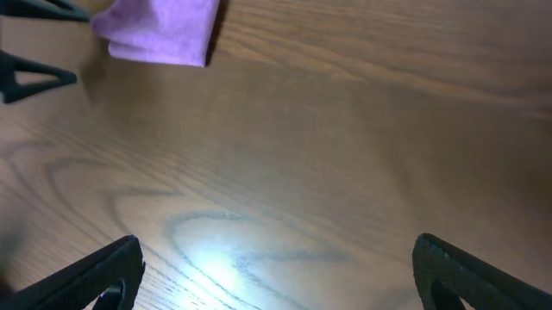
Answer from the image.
From the lens, point (x=328, y=107) is about 31 centimetres away.
The camera sees point (x=147, y=219) at a depth of 33 centimetres.
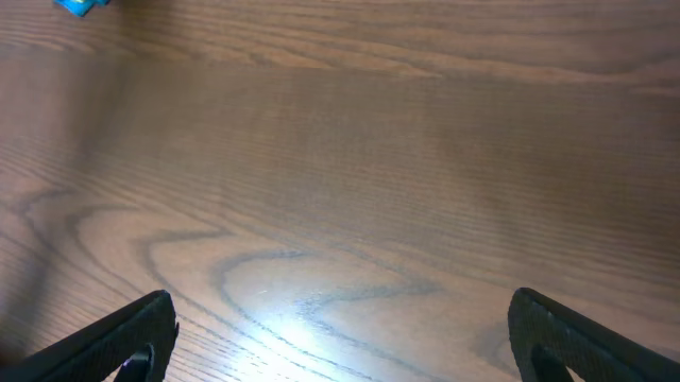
From the lens, point (x=517, y=185) is about 27 centimetres away.
The camera sees point (x=159, y=84) at a depth of 41 centimetres.
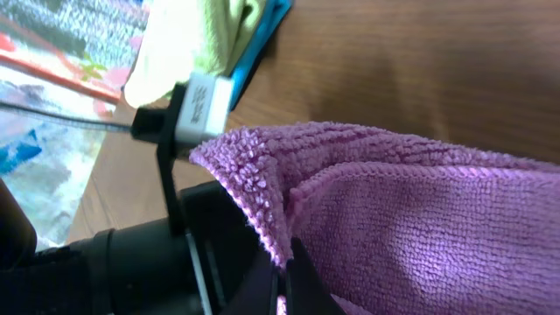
From the lens, point (x=131, y=288) is about 11 centimetres away.
The camera sees point (x=500, y=278) at a depth of 11 centimetres.
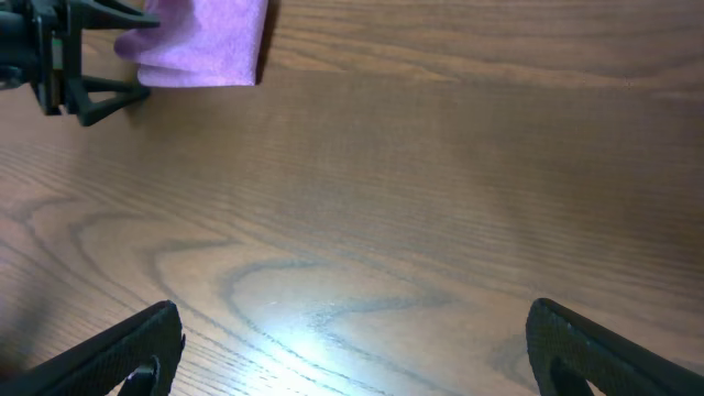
From the lens, point (x=623, y=120) is about 27 centimetres away.
The camera sees point (x=388, y=276) at a depth of 29 centimetres.
